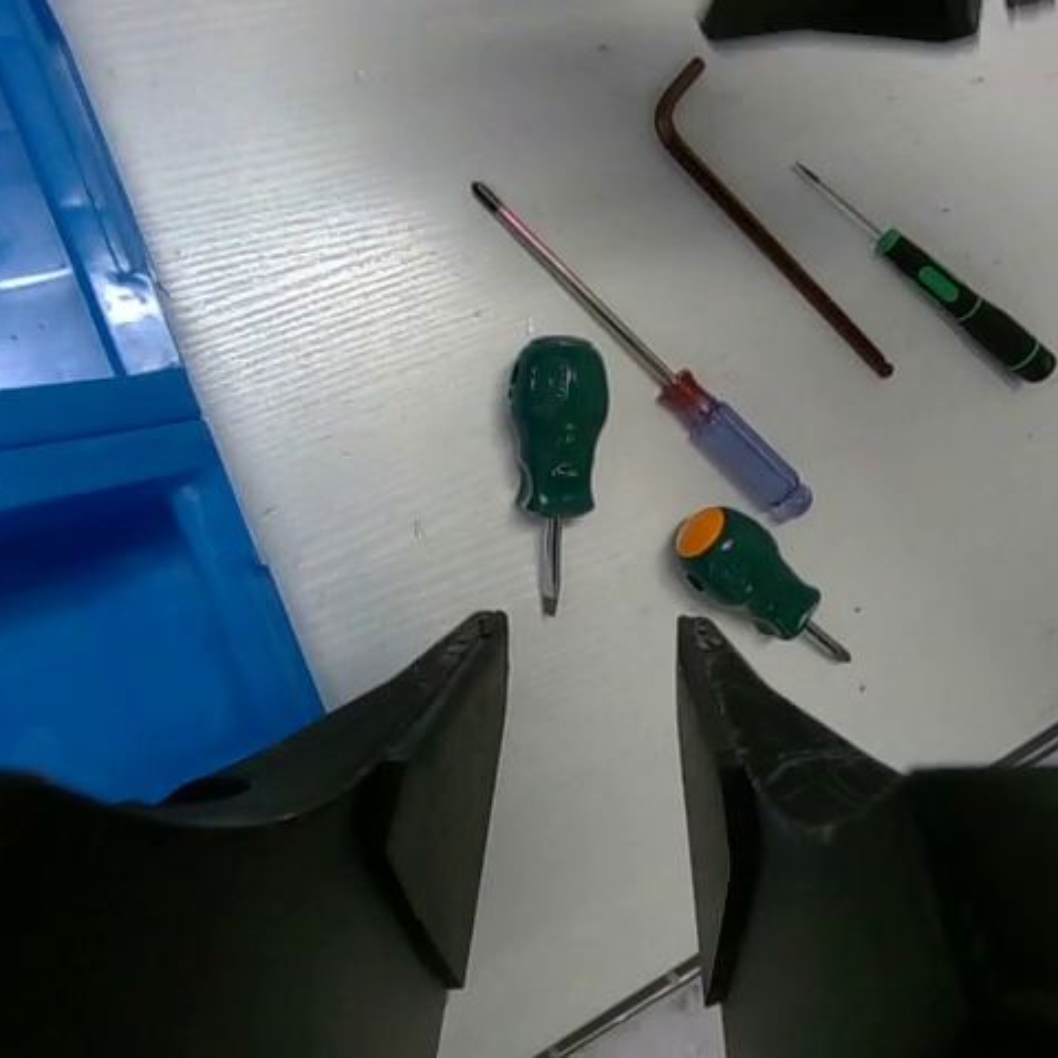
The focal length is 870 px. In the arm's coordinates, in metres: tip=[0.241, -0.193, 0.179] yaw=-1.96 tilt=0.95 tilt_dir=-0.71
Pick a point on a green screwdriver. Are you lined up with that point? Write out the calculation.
Green screwdriver: at (560, 375)
Where the gripper would land if lowered vertically: (417, 584)
Gap right in the picture ~ 0.041 m
Gap up in the picture ~ 0.069 m
Picture right, in the arm's axes = (cos(yaw), sin(yaw)) = (cos(-1.96), sin(-1.96)) = (-0.379, -0.925)
Picture up, in the arm's axes = (-sin(yaw), cos(yaw)) = (0.925, -0.379)
Move = gap right * picture right + gap up * picture up = 0.041 * (-0.379, -0.925) + 0.069 * (0.925, -0.379) = (0.048, -0.064) m
Goal = tip + move = (0.241, -0.193) + (0.048, -0.064) = (0.289, -0.257) m
Distance to move = sqrt(0.048**2 + (-0.064)**2) = 0.080 m
Lined up (within 0.02 m)? 0.080 >= 0.02, so no
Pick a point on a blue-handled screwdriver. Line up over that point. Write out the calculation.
Blue-handled screwdriver: at (721, 435)
Where the gripper would land if lowered vertically: (417, 584)
Gap right in the picture ~ 0.112 m
Gap up in the picture ~ 0.054 m
Picture right, in the arm's axes = (cos(yaw), sin(yaw)) = (cos(-1.96), sin(-1.96)) = (-0.379, -0.925)
Picture up, in the arm's axes = (-sin(yaw), cos(yaw)) = (0.925, -0.379)
Move = gap right * picture right + gap up * picture up = 0.112 * (-0.379, -0.925) + 0.054 * (0.925, -0.379) = (0.008, -0.124) m
Goal = tip + move = (0.241, -0.193) + (0.008, -0.124) = (0.249, -0.317) m
Distance to move = sqrt(0.008**2 + (-0.124)**2) = 0.124 m
Already lined up (within 0.02 m)? 0.124 >= 0.02, so no
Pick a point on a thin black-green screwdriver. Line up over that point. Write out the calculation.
Thin black-green screwdriver: at (992, 329)
Where the gripper would land if lowered vertically: (417, 584)
Gap right in the picture ~ 0.242 m
Gap up in the picture ~ 0.106 m
Picture right, in the arm's axes = (cos(yaw), sin(yaw)) = (cos(-1.96), sin(-1.96)) = (-0.379, -0.925)
Picture up, in the arm's axes = (-sin(yaw), cos(yaw)) = (0.925, -0.379)
Move = gap right * picture right + gap up * picture up = 0.242 * (-0.379, -0.925) + 0.106 * (0.925, -0.379) = (0.006, -0.264) m
Goal = tip + move = (0.241, -0.193) + (0.006, -0.264) = (0.247, -0.457) m
Distance to move = sqrt(0.006**2 + (-0.264)**2) = 0.264 m
Already lined up (within 0.02 m)? 0.264 >= 0.02, so no
